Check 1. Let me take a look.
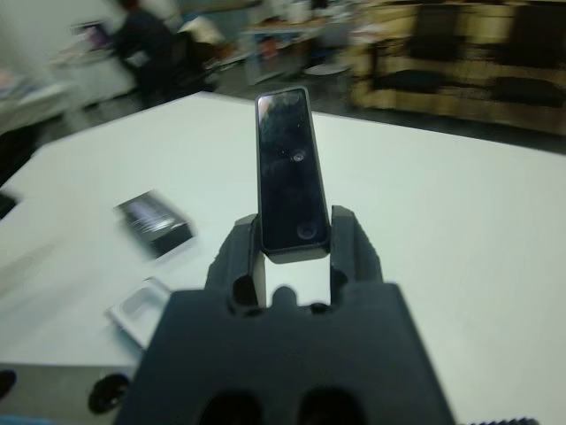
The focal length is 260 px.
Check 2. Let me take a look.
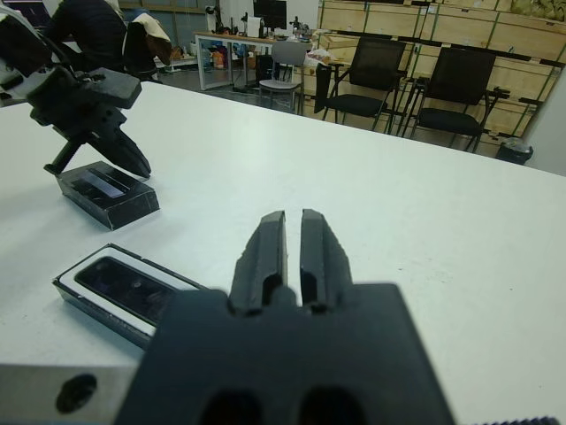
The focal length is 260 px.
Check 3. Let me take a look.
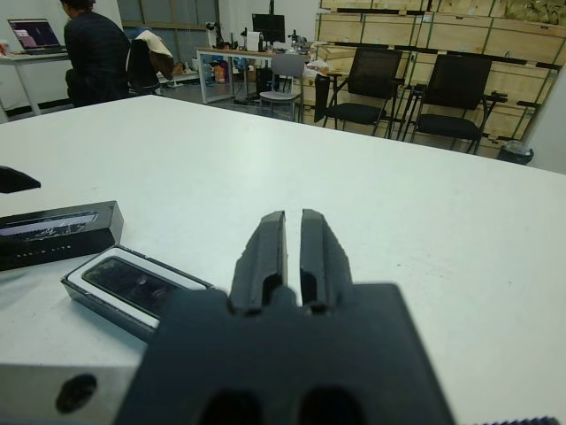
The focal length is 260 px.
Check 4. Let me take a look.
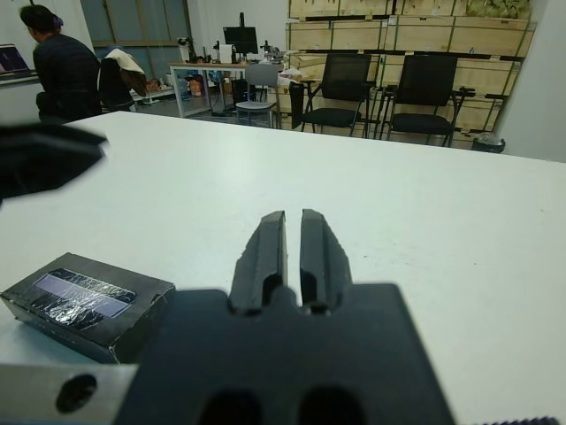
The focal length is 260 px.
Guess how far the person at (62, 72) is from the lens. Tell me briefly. Maybe 172.4 cm.
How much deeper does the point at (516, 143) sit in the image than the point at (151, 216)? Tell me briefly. 182.7 cm, approximately.
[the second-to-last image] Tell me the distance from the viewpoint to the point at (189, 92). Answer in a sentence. I'd say 444.2 cm.
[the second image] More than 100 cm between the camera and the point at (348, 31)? Yes
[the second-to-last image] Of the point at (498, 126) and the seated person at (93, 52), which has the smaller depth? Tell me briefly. Closer: the seated person at (93, 52)
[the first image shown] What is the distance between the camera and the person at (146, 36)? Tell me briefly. Roughly 184.7 cm from the viewpoint.
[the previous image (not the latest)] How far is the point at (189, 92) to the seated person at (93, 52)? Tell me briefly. ~293.2 cm
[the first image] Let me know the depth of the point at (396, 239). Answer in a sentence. The point at (396, 239) sits about 30.8 cm away.
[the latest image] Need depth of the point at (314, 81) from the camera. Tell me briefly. Roughly 268.8 cm.
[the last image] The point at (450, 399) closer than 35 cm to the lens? Yes
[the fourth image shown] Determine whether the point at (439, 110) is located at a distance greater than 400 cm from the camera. No
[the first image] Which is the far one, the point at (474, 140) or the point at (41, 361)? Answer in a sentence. The point at (474, 140) is the farther one.
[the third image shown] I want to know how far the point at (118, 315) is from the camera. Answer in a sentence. That's 17.6 cm.
